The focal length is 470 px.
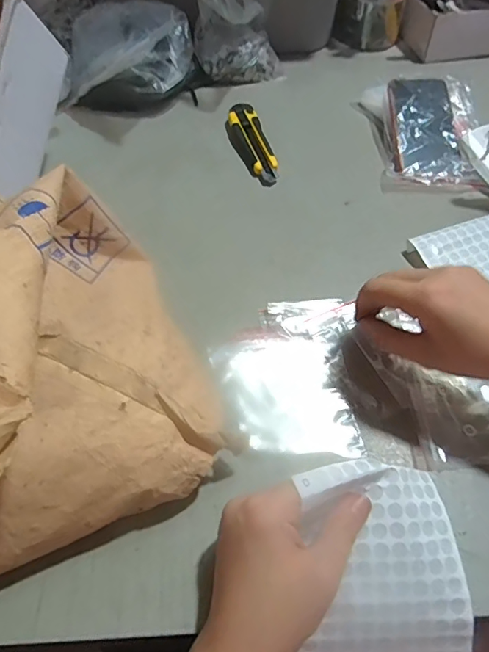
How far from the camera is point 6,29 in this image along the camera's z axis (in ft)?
1.381

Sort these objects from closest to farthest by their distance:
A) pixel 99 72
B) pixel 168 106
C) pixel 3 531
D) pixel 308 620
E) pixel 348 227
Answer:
1. pixel 308 620
2. pixel 3 531
3. pixel 348 227
4. pixel 99 72
5. pixel 168 106

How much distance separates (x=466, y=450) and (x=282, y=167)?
377 mm

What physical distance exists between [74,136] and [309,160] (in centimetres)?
31.1

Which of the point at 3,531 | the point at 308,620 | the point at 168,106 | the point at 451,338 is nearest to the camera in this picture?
the point at 308,620

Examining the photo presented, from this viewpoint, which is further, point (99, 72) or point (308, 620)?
point (99, 72)

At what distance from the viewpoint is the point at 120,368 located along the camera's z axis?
12.62 inches

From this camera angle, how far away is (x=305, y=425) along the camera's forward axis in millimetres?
375

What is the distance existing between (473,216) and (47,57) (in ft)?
1.592

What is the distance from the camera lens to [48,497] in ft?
0.961

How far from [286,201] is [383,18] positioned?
418 millimetres

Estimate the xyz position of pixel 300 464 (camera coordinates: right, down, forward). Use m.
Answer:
(0.043, 0.105, 0.359)

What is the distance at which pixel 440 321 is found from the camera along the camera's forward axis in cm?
32.2

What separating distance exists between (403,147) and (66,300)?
1.446 feet

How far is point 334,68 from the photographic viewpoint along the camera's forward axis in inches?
28.39

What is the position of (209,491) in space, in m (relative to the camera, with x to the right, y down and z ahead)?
(-0.026, 0.124, 0.353)

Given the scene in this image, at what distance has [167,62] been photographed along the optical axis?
2.054 ft

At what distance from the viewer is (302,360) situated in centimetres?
40.7

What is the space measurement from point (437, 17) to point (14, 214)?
70.6 cm

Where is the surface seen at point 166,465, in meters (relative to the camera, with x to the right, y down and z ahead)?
(-0.052, 0.093, 0.316)

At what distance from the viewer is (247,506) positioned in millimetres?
277

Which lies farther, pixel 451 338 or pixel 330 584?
pixel 451 338

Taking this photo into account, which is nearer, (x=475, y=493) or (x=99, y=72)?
(x=475, y=493)
